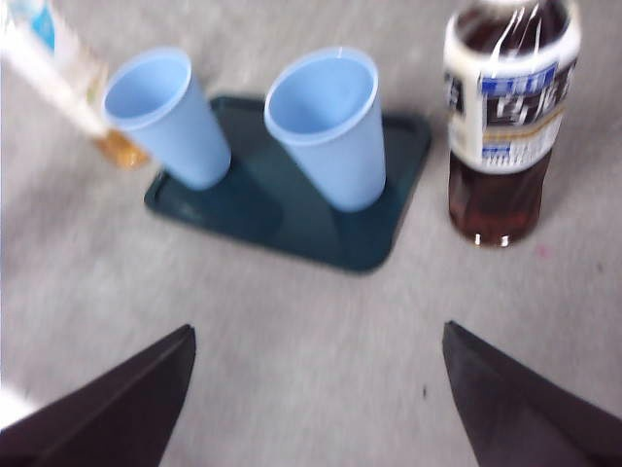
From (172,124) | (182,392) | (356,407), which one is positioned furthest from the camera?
(172,124)

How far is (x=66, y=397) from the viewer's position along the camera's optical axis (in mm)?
84

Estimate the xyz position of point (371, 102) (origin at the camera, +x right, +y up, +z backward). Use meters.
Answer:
(0.035, 0.085, -0.288)

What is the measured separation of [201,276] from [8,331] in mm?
212

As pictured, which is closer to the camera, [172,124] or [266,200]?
[172,124]

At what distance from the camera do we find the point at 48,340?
41.5 cm

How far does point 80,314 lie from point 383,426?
11.83 inches

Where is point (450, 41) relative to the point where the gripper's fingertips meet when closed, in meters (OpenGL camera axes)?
(0.061, 0.120, -0.085)

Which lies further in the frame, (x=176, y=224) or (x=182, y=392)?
(x=176, y=224)

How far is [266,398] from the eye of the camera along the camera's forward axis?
1.077 feet

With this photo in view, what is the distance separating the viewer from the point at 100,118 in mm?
434

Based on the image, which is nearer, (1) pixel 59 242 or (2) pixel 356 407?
(2) pixel 356 407

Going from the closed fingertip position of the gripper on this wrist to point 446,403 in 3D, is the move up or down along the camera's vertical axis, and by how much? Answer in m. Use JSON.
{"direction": "down", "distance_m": 0.084}

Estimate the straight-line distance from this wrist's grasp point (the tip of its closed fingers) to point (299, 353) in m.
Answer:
0.224

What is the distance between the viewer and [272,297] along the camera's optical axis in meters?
0.368

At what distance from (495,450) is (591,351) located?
23.5cm

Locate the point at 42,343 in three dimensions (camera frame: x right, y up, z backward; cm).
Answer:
(-26.0, -10.5, -41.4)

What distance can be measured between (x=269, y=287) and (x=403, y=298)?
0.373 ft

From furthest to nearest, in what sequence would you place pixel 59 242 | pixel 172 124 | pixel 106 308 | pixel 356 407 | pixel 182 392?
pixel 59 242, pixel 106 308, pixel 172 124, pixel 356 407, pixel 182 392

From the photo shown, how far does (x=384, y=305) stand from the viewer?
0.337 m

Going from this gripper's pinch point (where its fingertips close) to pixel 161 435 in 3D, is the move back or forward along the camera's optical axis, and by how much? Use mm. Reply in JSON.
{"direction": "back", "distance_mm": 21}

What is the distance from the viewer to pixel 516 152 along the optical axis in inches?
9.36

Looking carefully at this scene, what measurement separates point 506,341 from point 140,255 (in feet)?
1.099

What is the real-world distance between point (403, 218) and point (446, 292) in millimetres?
73

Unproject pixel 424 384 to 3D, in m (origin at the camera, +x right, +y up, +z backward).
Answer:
(0.072, -0.105, -0.302)

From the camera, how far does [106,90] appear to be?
385mm

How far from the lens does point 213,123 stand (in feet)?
1.351
